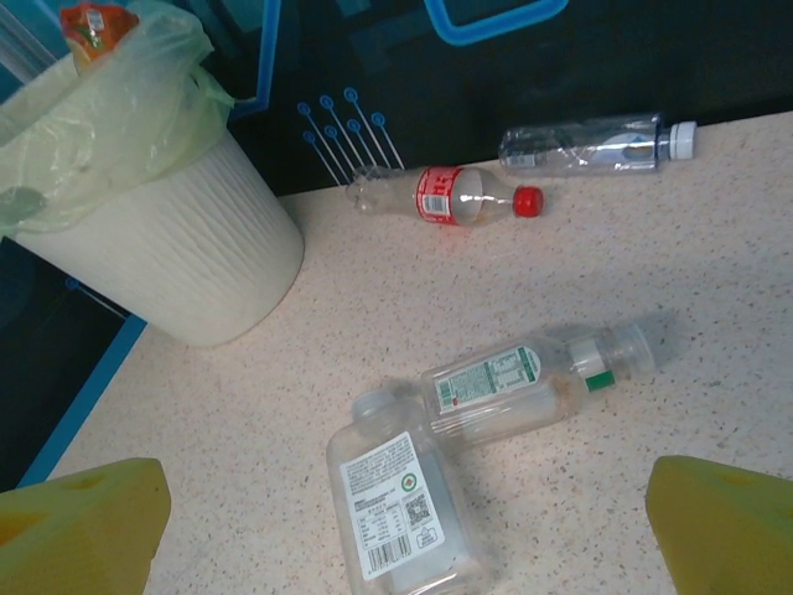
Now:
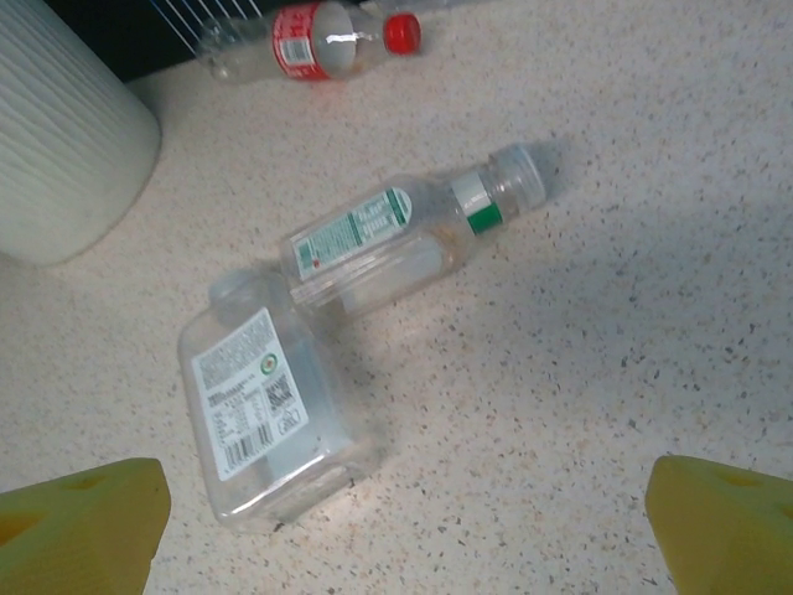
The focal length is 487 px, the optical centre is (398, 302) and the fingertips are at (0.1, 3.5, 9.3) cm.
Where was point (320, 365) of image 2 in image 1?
[453, 490]
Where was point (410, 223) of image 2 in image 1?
[538, 381]
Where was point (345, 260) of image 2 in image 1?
[479, 403]
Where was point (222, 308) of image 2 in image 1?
[366, 424]
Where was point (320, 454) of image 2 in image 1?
[454, 572]
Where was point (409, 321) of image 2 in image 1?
[524, 456]
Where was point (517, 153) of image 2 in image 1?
[631, 329]
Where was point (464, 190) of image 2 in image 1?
[581, 353]
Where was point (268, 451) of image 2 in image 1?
[407, 561]
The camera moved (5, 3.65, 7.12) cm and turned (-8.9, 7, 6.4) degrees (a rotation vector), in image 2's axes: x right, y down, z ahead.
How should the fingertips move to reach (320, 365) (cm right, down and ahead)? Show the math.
In image 1: (453, 490)
Lens distortion: small
Without the rotation = (453, 490) rotated by (8.9, -7, -6.4) degrees = (408, 403)
Parallax in x = 408 - 320 = 88 px
Pixels from centre = 408 - 398 = 10 px
Depth = (focal length * move right - pixels from centre * move ahead) / parallax = (487 * 5 - 10 * 7.12) / 88 = (2435 - 71.2) / 88 = 2363.8 / 88 = 26.9 cm
Right of the camera = (x - centre x) * depth / focal length = (320 - 398) * 26.9 / 487 = -4.3 cm
Down from the camera = (y - centre y) * depth / focal length = (365 - 302) * 26.9 / 487 = 3.5 cm
Offset = (right, down, depth) - fingertips = (-4.3, 3.5, 26.9) - (0.1, 3.5, 9.3) = (-4.4, 0.0, 17.6) cm
Between the fingers? no
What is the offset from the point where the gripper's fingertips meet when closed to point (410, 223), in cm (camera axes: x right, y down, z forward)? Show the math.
In image 1: (538, 381)
Lens distortion: small
Without the rotation = (538, 381) rotated by (8.9, -7, -6.4) degrees = (478, 291)
Parallax in x = 478 - 410 = 68 px
Pixels from centre = 478 - 398 = 80 px
Depth = (focal length * move right - pixels from centre * move ahead) / parallax = (487 * 5 - 80 * 7.12) / 68 = (2435 - 569.6) / 68 = 1865.4 / 68 = 27.4 cm
Right of the camera = (x - centre x) * depth / focal length = (410 - 398) * 27.4 / 487 = 0.7 cm
Down from the camera = (y - centre y) * depth / focal length = (223 - 302) * 27.4 / 487 = -4.4 cm
Offset = (right, down, depth) - fingertips = (0.7, -4.4, 27.4) - (0.1, 3.5, 9.3) = (0.6, -7.9, 18.1) cm
Between the fingers? no
